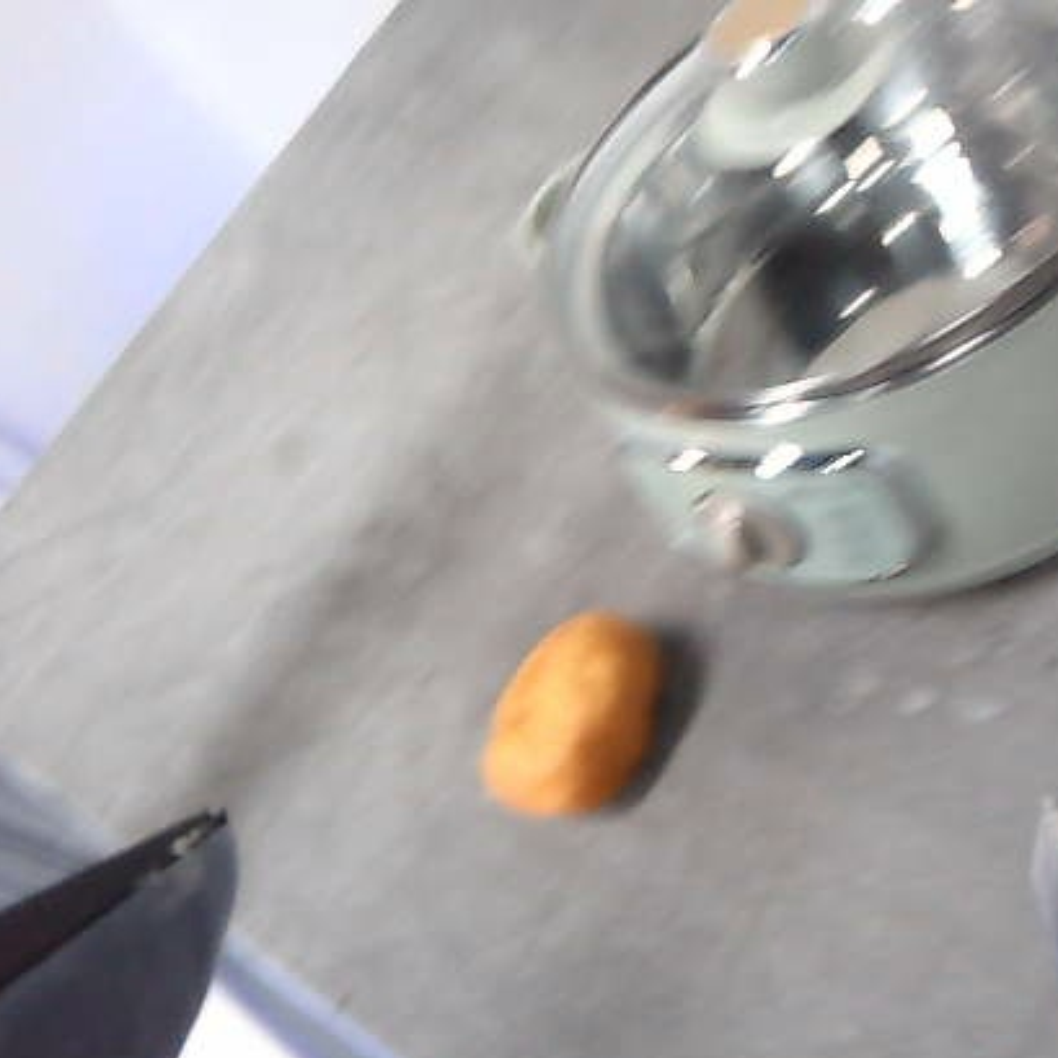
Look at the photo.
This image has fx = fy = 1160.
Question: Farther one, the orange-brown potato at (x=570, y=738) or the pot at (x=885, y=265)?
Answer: pot

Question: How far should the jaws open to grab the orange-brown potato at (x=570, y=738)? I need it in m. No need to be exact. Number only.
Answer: 0.06

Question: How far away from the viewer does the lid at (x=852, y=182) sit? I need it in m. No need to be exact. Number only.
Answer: 0.51

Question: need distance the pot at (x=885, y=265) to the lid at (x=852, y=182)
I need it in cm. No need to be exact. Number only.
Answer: 4

